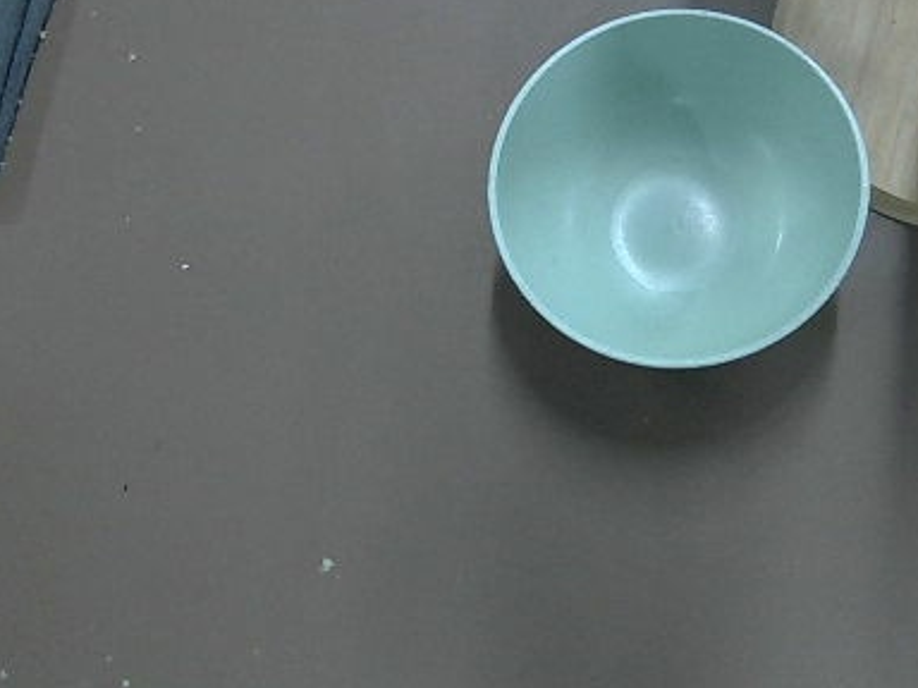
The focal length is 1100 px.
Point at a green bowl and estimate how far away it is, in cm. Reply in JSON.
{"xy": [677, 166], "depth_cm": 44.2}
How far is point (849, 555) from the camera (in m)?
0.410
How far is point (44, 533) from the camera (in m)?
0.441
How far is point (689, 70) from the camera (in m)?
0.425
